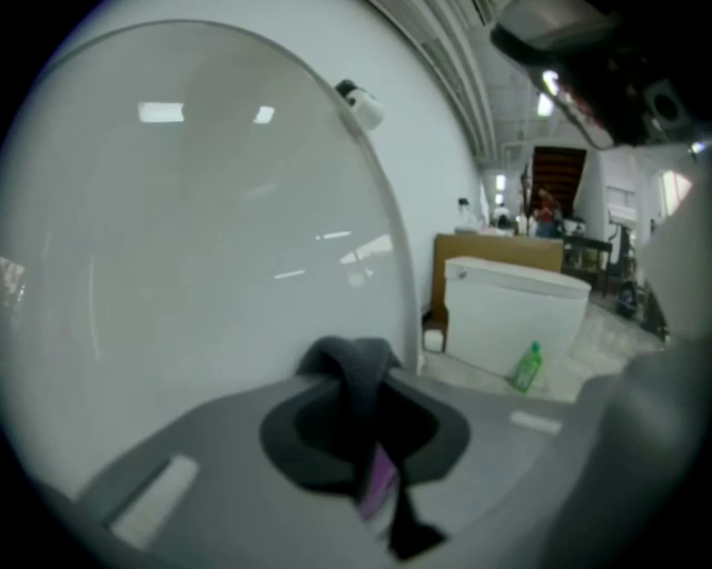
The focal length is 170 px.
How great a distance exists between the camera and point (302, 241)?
11.4 centimetres

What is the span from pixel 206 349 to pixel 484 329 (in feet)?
2.825

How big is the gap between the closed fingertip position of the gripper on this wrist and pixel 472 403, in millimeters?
71

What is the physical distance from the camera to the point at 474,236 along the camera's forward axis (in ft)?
2.892

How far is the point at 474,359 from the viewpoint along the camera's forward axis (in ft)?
2.194

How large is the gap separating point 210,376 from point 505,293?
0.810m

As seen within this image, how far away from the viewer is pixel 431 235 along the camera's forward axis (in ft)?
3.362

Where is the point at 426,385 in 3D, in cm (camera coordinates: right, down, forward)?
(3.5, 5.1, 7.4)

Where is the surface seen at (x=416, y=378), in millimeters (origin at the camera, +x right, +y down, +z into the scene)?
(33, 53, 84)

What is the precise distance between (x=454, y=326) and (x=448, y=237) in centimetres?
59.4

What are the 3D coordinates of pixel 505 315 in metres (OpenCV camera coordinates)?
(0.599, 0.121, 0.541)

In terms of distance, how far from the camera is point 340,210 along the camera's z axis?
0.131 m

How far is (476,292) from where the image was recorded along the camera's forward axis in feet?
2.036

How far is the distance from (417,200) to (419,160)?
266 millimetres

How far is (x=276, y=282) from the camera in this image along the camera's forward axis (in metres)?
0.114

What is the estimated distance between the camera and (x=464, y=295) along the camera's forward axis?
26.16 inches

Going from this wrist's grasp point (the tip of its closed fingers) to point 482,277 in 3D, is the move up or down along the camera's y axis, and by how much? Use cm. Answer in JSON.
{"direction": "up", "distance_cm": 8.5}

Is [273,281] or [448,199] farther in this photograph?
[448,199]

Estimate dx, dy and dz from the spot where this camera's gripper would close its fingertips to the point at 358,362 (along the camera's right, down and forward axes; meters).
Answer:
(-0.007, -0.008, -0.018)

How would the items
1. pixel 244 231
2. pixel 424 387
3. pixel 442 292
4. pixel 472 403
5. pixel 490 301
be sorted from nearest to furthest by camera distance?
pixel 472 403
pixel 424 387
pixel 244 231
pixel 490 301
pixel 442 292

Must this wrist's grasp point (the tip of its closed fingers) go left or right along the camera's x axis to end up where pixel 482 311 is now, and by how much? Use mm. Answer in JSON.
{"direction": "right", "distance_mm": 527}

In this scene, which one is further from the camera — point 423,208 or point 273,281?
point 423,208

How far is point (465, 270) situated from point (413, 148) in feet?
2.362

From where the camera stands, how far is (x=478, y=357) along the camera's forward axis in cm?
65.2

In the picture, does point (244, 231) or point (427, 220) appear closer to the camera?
point (244, 231)

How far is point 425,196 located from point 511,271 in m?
0.644

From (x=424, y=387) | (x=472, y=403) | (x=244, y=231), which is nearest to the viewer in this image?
(x=472, y=403)
